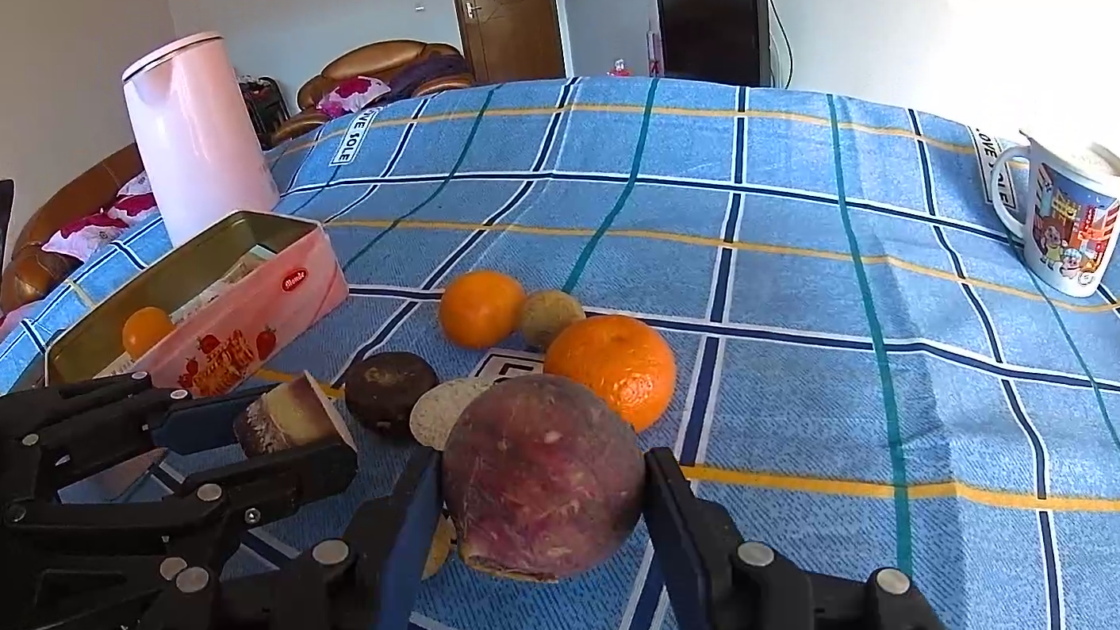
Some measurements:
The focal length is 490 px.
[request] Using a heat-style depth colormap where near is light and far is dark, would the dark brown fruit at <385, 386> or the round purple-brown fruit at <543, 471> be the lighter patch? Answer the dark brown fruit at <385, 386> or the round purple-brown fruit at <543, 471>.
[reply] The round purple-brown fruit
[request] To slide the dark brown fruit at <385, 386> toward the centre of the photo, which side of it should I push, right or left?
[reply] Left
